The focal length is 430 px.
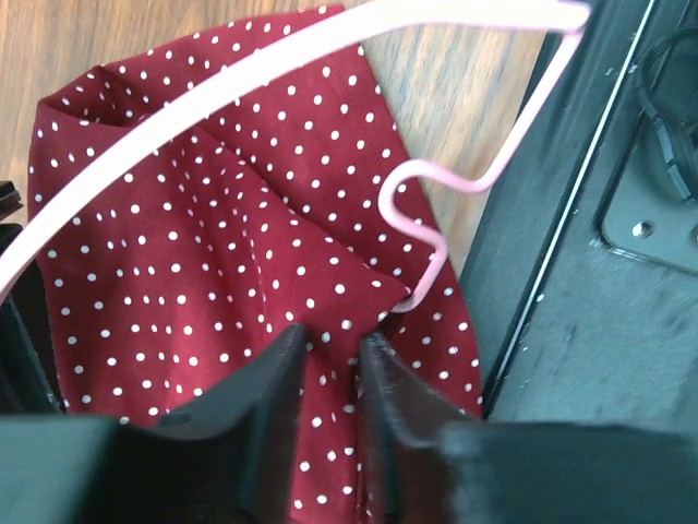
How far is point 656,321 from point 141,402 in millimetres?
214

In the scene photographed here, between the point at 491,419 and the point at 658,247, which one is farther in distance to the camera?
the point at 491,419

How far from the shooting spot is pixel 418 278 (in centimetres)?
18.2

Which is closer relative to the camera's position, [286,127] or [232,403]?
[232,403]

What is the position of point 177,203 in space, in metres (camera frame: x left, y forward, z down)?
(0.075, 0.179, -0.026)

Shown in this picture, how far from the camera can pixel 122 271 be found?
0.178 m

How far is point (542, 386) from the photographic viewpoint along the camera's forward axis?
182 mm

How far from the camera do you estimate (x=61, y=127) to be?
16.8 centimetres

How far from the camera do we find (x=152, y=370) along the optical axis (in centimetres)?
17.9

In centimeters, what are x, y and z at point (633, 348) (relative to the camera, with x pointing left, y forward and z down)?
(-11.2, 17.0, 3.4)

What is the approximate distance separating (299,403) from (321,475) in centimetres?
3.7

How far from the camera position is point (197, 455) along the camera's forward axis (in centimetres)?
4.6

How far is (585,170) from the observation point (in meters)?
0.175

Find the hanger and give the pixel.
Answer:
(218, 87)

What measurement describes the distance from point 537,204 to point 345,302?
0.324ft

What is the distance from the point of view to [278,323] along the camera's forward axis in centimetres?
15.6

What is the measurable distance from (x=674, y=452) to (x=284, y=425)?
8.4 centimetres

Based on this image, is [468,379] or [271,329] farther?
[468,379]
